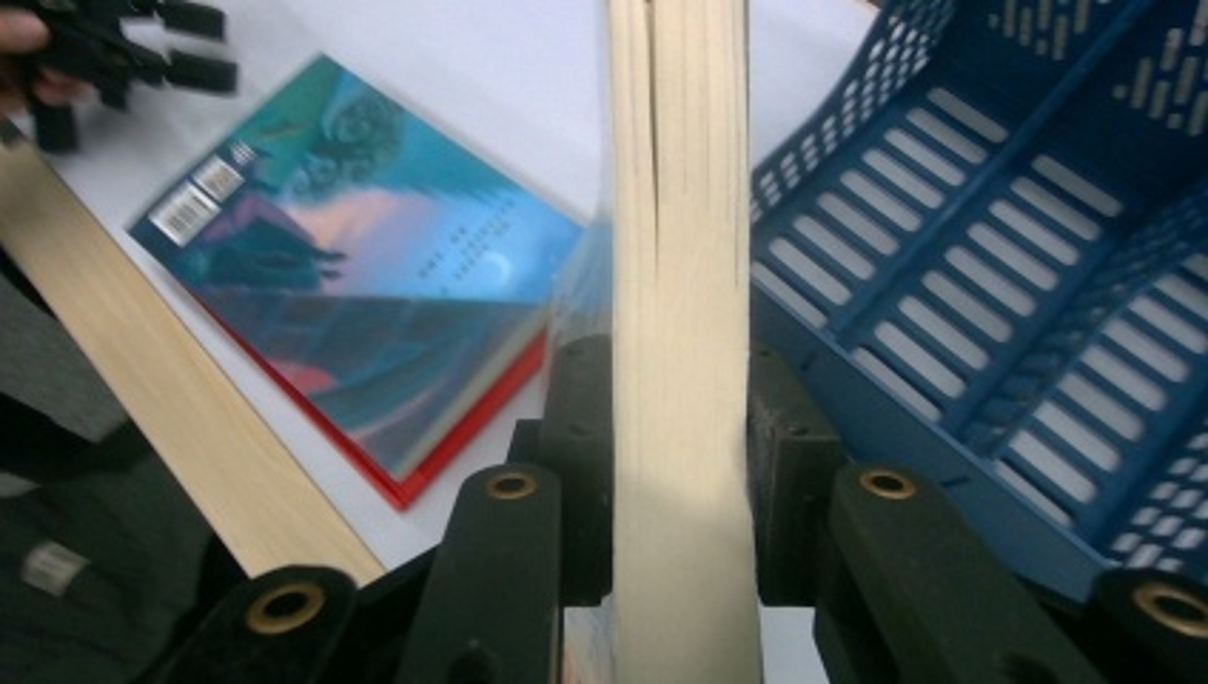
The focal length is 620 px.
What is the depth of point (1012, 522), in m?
0.264
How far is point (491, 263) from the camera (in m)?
0.349
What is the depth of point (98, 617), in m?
0.434
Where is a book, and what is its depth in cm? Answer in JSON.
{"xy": [354, 243], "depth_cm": 35.9}
